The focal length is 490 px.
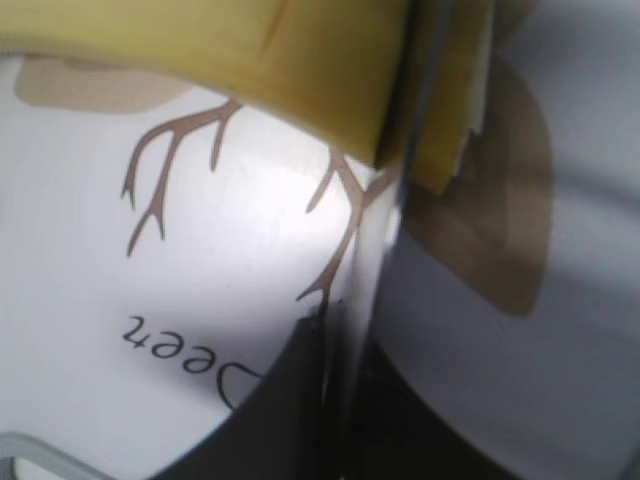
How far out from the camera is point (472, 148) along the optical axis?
0.11 meters

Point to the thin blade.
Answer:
(376, 240)

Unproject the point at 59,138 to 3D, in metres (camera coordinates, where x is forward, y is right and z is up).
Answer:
(0.129, -0.069, 0.022)

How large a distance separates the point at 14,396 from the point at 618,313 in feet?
0.54

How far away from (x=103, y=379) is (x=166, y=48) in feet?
0.32

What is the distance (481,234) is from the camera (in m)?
0.12

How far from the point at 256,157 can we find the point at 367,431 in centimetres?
7.1

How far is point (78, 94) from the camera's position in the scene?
0.13m

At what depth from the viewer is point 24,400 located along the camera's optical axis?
0.15m

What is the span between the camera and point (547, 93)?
107 millimetres

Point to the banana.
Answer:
(440,150)

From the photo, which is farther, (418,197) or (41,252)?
(41,252)

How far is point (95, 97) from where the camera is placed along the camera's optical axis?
0.412 feet

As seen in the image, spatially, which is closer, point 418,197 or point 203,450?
point 203,450

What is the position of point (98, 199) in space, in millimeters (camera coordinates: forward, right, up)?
(131, -59, 7)

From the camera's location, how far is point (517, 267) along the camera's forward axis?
11.5cm

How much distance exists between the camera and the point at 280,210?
0.12m

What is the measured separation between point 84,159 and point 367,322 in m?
0.08

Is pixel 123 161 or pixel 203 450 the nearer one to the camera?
pixel 203 450
